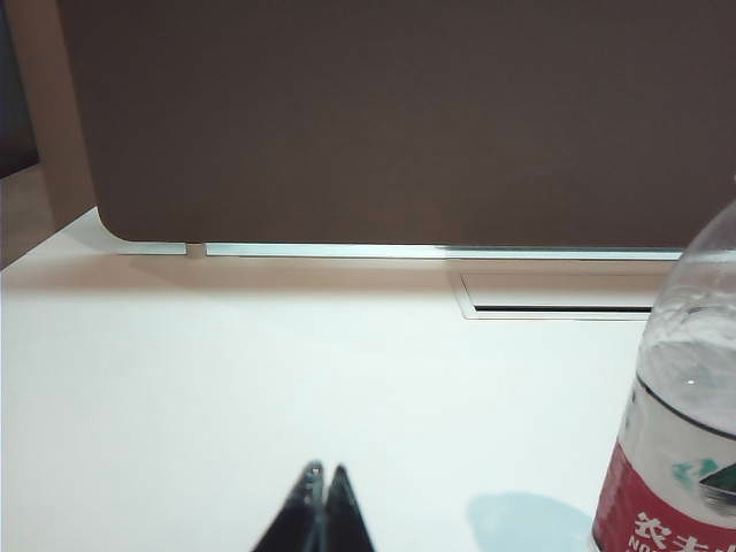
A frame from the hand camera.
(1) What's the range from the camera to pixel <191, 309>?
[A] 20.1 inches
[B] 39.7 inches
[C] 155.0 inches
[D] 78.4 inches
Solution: [A]
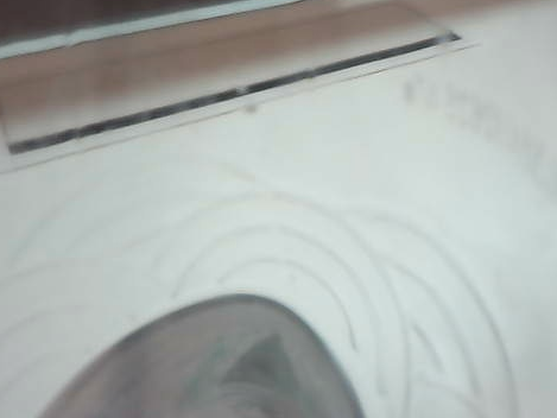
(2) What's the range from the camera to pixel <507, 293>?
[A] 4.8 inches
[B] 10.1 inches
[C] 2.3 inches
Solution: [B]
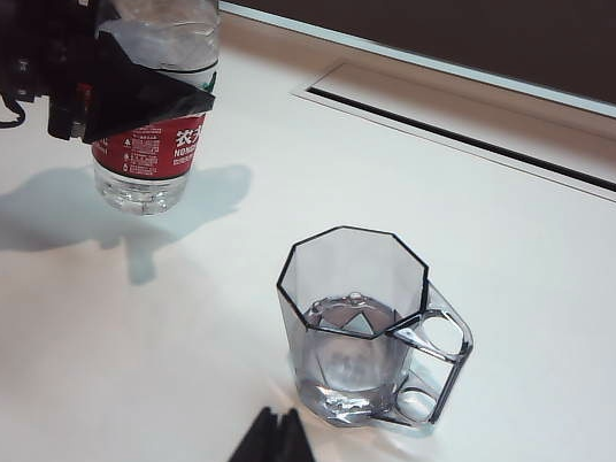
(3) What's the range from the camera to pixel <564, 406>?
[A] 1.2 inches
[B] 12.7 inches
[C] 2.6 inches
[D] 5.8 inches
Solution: [B]
